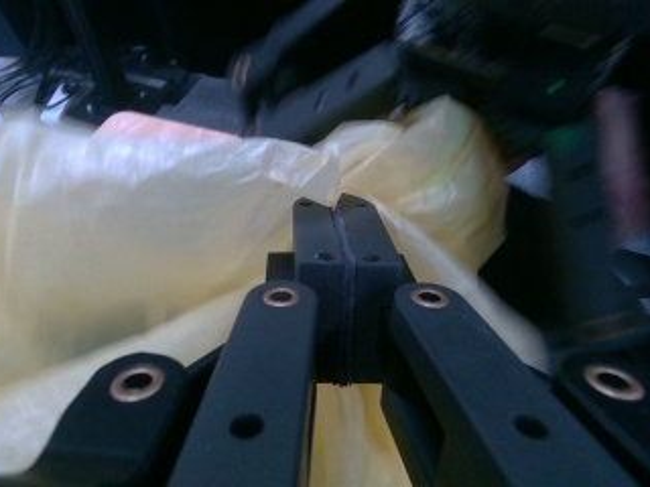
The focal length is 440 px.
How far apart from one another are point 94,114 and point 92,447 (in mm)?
1801

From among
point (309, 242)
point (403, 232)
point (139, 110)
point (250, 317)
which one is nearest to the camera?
point (250, 317)

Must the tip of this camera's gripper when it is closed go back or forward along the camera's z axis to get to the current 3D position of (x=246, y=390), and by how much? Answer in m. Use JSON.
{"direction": "back", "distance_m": 0.050}

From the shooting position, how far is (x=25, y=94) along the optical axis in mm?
1656

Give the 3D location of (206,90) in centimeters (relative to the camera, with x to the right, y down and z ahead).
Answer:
(-42.7, -54.9, 155.4)

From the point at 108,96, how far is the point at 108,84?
4.6 cm

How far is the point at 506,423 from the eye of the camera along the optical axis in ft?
0.177

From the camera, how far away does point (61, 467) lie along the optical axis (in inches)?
1.87

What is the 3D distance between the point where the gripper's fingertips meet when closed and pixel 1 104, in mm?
2028

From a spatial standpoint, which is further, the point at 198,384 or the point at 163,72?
the point at 163,72

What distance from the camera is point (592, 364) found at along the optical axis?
0.066 m

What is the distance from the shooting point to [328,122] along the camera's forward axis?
0.390 ft

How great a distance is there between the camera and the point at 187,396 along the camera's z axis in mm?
61

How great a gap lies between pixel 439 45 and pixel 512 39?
1.5 cm

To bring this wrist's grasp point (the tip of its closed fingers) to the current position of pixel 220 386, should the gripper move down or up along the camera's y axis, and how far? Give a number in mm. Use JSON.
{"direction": "down", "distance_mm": 24}

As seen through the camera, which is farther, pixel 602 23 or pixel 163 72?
pixel 163 72

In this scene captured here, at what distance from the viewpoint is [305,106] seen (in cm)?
12.4

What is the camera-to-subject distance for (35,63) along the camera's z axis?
5.453 feet

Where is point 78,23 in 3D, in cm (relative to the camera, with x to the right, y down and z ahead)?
(-79.7, -71.2, 137.4)

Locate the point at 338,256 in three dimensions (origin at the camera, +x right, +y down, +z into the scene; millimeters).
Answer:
(3, 3, 90)

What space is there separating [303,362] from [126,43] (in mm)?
1809

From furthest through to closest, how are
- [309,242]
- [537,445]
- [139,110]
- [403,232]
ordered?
1. [139,110]
2. [403,232]
3. [309,242]
4. [537,445]

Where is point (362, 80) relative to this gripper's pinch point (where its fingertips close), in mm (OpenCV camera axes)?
(10, -36, 3)

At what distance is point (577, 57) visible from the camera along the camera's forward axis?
0.303 ft

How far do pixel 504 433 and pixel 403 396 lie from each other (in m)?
0.030

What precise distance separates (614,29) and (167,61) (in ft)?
5.830

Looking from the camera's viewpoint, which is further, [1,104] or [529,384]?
[1,104]
